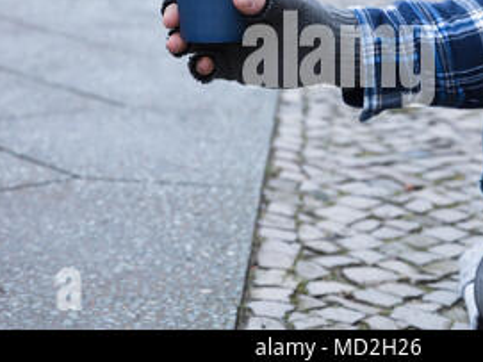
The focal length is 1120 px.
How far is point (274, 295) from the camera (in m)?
2.379
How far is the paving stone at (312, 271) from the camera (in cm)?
253.1
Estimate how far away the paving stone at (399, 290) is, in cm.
246.0
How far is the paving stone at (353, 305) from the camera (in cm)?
236.3
